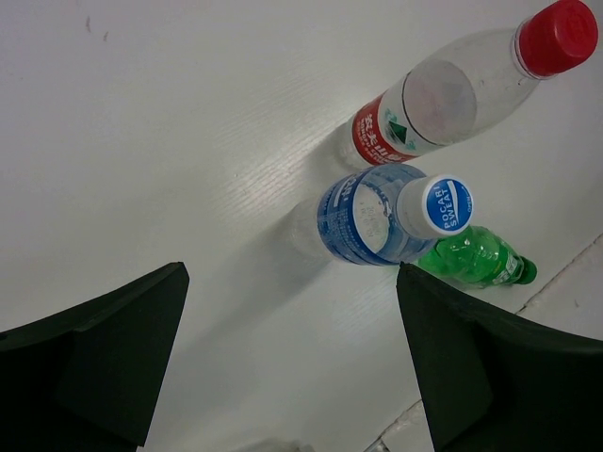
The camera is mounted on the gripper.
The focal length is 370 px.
> from the fingertips, is the green bottle @ [472, 257] under 40 cm away
(yes/no)
yes
> If the end effector travels 12 cm straight along where it's pointed, does it stop short of the blue-labelled bottle @ [371, 218]? (yes/no)
no
> how far left-right is the blue-labelled bottle @ [371, 218] relative to the hand
Measure in centimeters. Tell me briefly.
Looks like 4.4 cm to the right.
